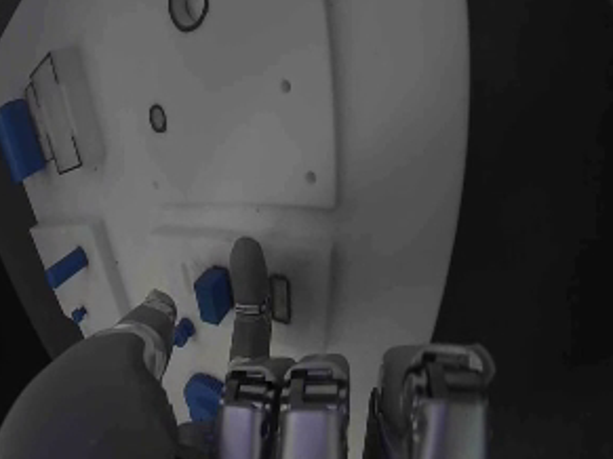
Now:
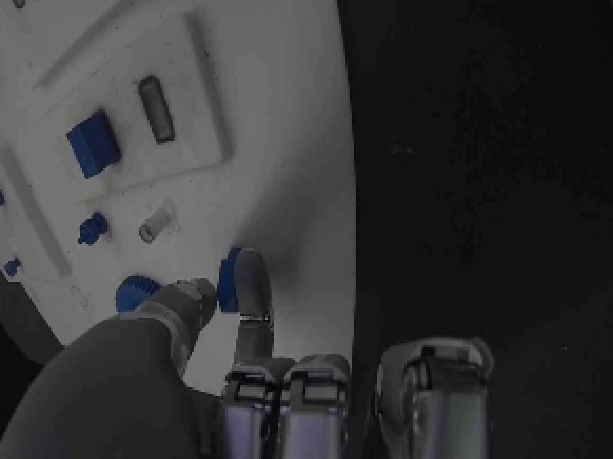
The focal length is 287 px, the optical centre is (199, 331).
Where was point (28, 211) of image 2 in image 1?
[111, 282]
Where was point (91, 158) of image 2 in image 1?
[213, 310]
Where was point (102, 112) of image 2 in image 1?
[226, 271]
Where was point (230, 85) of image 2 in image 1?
[341, 305]
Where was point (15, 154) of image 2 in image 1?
[108, 231]
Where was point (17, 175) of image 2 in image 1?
[106, 249]
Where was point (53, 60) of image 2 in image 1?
[184, 199]
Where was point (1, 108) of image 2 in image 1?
[102, 186]
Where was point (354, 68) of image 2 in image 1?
[431, 326]
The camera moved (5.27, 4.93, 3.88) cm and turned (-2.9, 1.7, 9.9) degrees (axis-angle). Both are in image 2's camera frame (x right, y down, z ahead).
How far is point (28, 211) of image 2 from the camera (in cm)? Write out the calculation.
Same point in image 1: (111, 282)
Lens distortion: too large to triangulate
Estimated depth ≈ 20.7 cm
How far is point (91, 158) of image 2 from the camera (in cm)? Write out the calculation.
Same point in image 1: (213, 310)
Lens distortion: too large to triangulate
Estimated depth ≈ 12.2 cm
